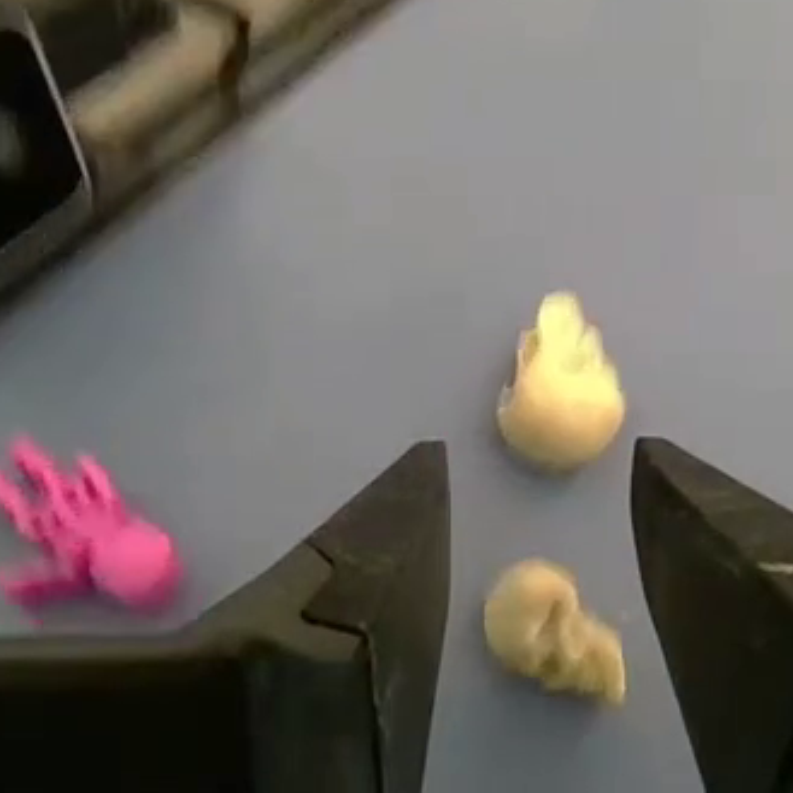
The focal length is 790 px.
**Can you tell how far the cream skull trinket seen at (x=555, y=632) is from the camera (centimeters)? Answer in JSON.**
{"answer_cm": 12.2}

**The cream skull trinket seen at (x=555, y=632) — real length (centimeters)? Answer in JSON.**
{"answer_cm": 2.4}

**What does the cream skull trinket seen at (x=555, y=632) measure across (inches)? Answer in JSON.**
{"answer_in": 0.6}

